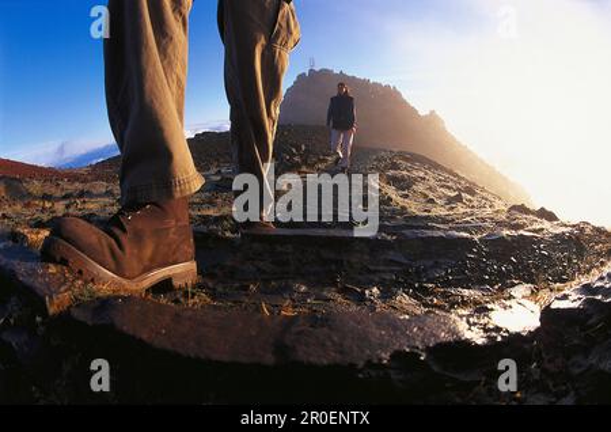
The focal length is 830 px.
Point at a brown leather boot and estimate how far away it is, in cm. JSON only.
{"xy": [129, 247], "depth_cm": 158.5}
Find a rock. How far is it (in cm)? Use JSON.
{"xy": [268, 333], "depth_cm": 140.7}
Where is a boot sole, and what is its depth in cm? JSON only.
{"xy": [113, 280], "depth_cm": 155.2}
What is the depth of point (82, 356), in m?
1.392
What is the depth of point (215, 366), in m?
1.320
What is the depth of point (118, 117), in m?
1.733
